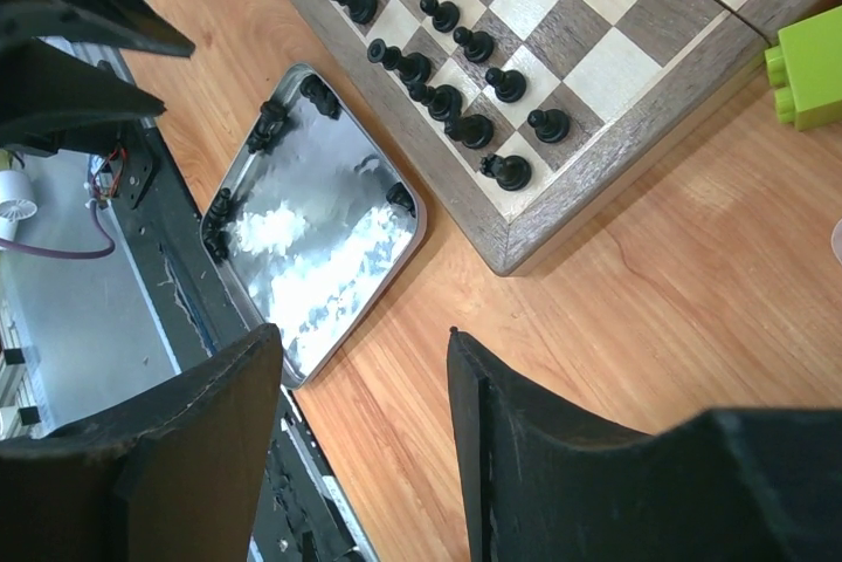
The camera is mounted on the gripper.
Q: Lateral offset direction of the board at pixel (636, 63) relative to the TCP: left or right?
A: right
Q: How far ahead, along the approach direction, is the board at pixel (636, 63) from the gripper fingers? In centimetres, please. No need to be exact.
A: 13 cm
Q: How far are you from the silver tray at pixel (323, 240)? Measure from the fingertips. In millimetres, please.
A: 223 mm
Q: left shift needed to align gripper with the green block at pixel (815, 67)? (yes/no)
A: no
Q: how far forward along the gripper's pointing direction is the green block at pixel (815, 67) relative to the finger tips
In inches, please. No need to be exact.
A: 3 in
